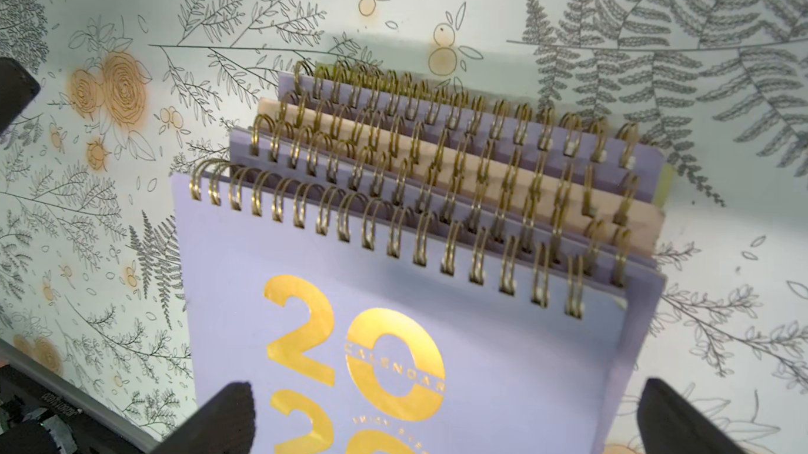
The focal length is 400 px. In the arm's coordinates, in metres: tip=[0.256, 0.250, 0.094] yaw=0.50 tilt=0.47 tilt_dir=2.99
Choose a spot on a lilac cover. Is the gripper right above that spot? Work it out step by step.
Lilac cover: pixel (510, 435)
Going straight down, the gripper lands at: (466, 357)
Error right in the picture ≈ 0.013 m
Error up in the picture ≈ -0.020 m
Picture right, in the arm's axes = (cos(yaw), sin(yaw)) = (cos(0.50), sin(0.50)) = (0.878, 0.479)
Picture up, in the arm's axes = (-sin(yaw), cos(yaw)) = (-0.479, 0.878)
Move = error right × picture right + error up × picture up = 0.013 × (0.878, 0.479) + (-0.020) × (-0.479, 0.878) = (0.021, -0.011) m
New position = tip + move = (0.256, 0.250) + (0.021, -0.011) = (0.277, 0.239) m
Length of the move = √(0.021² + (-0.011)²) = 0.024 m
Lined up (within 0.02 m)? 0.024 ≥ 0.02, so no
